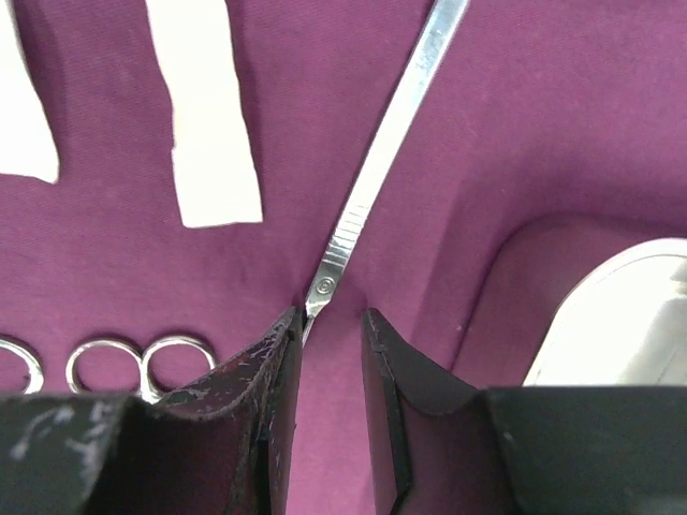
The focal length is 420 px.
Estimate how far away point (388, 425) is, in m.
0.082
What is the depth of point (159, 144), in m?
0.115
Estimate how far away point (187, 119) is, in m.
0.108
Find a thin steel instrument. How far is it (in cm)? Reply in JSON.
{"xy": [361, 197], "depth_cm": 13.2}
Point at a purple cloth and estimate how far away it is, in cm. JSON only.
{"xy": [554, 112], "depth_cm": 13.3}
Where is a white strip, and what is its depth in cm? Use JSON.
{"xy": [216, 177], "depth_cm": 11.9}
